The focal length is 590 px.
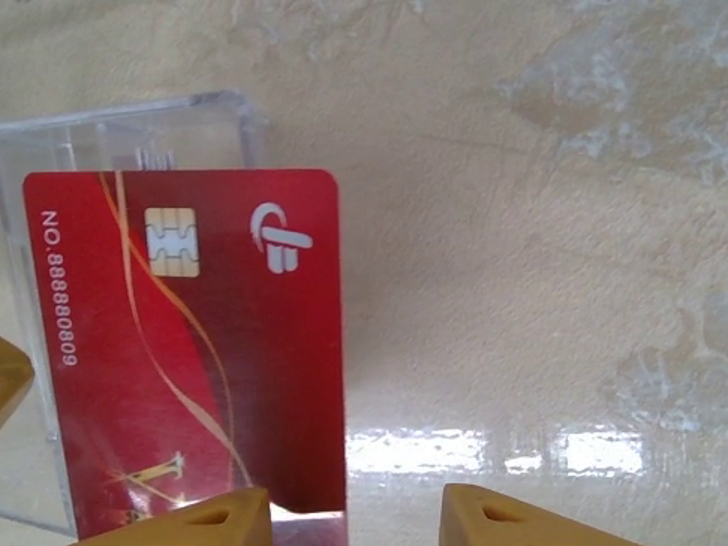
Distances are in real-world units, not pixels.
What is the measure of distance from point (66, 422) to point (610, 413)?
5.41 inches

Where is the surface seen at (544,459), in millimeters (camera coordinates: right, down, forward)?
(53, 55, 171)

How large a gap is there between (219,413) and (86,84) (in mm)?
126

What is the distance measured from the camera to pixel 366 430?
181 millimetres

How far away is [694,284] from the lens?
153mm

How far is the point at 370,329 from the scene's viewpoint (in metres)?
0.17

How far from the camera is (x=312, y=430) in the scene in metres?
0.10

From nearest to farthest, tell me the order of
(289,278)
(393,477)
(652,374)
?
(289,278) → (652,374) → (393,477)

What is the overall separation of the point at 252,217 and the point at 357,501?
0.419 feet

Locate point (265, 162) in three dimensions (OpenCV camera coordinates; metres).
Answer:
(-0.028, -0.032, 0.170)

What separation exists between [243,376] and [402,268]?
0.262 ft

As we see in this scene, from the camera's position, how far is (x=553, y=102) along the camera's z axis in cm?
15.1

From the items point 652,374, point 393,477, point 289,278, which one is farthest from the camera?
point 393,477

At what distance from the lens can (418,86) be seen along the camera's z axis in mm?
157

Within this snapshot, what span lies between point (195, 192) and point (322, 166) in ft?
0.26

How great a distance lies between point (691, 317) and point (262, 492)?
123 millimetres

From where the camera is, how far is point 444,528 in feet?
0.29

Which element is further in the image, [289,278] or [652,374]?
[652,374]

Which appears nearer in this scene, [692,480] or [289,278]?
[289,278]

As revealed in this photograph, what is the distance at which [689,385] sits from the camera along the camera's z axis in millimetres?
158

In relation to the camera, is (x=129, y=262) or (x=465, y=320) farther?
(x=465, y=320)

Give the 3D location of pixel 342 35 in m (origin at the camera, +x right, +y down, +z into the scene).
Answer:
(-0.006, -0.063, 0.158)

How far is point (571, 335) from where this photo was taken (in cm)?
16.2
